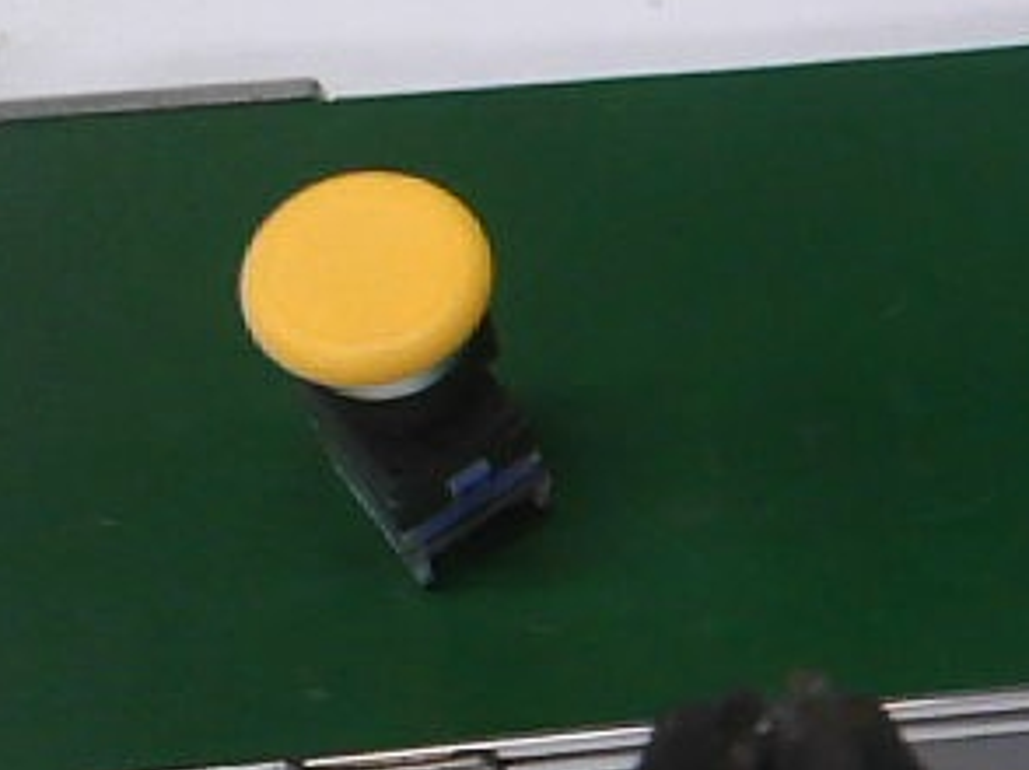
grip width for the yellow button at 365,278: 4 cm
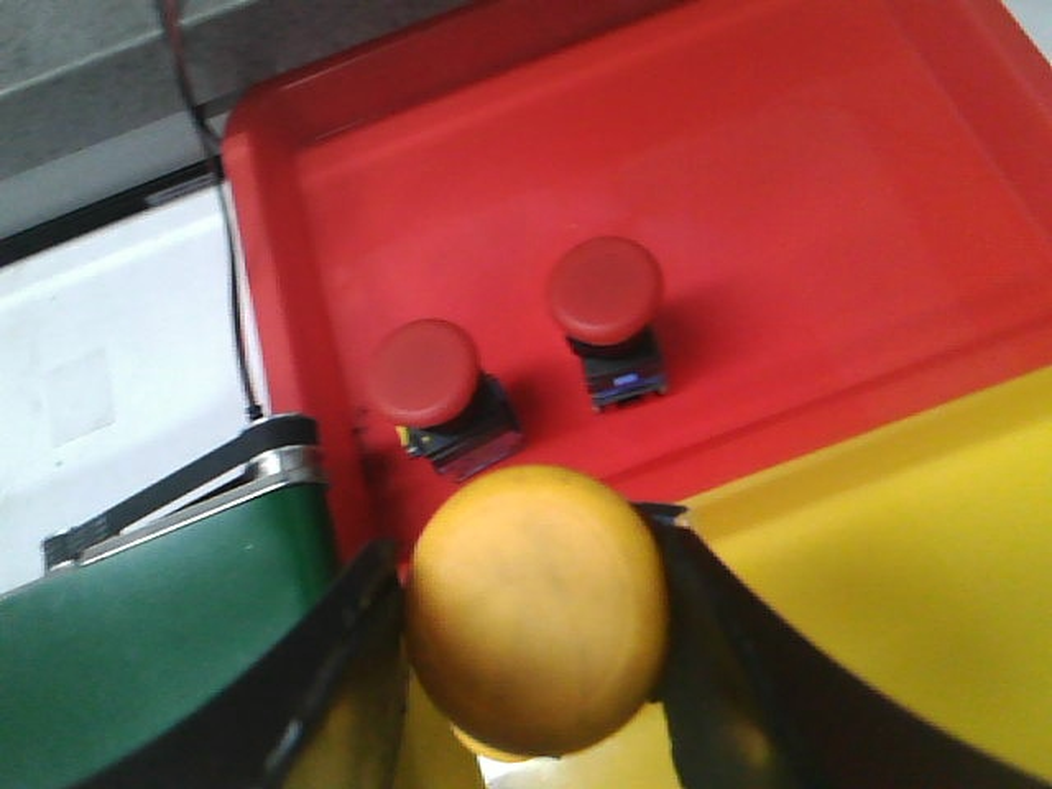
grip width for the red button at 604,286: 4 cm
